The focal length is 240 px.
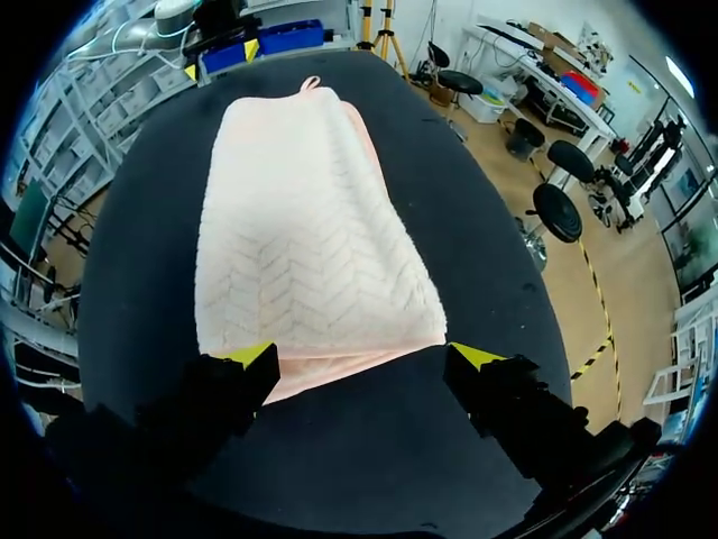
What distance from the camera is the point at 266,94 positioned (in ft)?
1.130

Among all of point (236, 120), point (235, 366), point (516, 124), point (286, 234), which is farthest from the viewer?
point (516, 124)

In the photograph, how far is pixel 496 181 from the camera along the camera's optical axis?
1236 millimetres

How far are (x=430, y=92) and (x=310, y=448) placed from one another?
7.438ft

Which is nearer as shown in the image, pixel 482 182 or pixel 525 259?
pixel 525 259

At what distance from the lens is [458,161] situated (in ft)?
0.905

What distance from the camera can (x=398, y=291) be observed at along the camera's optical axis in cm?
16.8

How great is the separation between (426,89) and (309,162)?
6.973 ft

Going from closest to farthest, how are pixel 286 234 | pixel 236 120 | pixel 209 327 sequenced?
pixel 209 327
pixel 286 234
pixel 236 120

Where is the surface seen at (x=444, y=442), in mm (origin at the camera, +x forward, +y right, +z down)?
(153, 68, 150)

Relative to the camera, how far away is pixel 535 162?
1361 millimetres

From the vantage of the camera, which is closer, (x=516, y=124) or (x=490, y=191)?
(x=490, y=191)

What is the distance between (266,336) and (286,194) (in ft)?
0.430

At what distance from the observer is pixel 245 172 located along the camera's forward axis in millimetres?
219

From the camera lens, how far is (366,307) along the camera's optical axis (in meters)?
0.166

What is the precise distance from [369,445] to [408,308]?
0.393 feet

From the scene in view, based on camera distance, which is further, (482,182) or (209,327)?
(482,182)

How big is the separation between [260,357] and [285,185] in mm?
178

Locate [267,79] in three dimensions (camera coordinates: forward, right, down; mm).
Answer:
(382, -224, -434)

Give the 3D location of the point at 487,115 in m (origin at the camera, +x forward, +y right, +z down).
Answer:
(1.382, 0.959, -1.190)

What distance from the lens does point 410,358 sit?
0.183 m

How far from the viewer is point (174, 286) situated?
20.3cm

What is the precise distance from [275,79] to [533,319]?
2.082 ft
